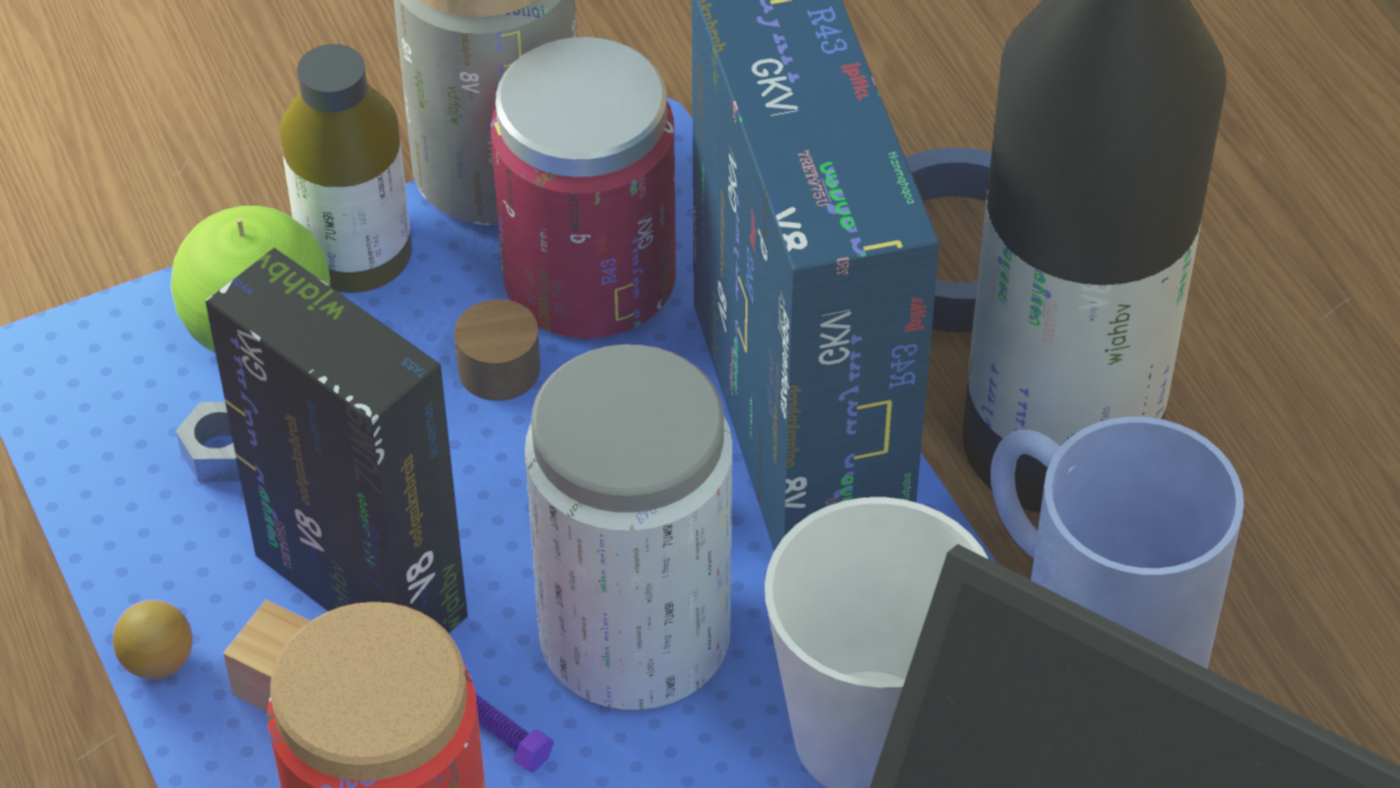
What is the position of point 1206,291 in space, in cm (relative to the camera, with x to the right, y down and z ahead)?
(23.7, -4.8, 142.2)

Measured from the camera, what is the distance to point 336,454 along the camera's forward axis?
1.20 meters

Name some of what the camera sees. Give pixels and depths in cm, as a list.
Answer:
- nut (200, 432): 135.9 cm

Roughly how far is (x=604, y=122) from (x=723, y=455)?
7.82 inches

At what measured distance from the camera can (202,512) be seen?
1342mm

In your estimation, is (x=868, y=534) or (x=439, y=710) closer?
(x=439, y=710)

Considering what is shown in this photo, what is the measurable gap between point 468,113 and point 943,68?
10.42 inches

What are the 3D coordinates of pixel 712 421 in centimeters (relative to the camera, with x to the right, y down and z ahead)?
(0.5, 1.1, 117.9)

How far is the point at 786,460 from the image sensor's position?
1.25 metres

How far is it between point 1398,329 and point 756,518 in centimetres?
31.8

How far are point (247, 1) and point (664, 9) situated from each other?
21.2cm

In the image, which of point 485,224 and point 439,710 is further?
point 485,224

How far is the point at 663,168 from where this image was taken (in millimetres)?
1340

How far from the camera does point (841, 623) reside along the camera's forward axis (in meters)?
1.26

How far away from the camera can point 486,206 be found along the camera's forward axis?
1431mm

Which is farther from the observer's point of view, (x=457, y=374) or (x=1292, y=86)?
(x=1292, y=86)

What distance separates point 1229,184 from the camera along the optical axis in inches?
57.69

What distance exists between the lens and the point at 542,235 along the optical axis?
134.8cm
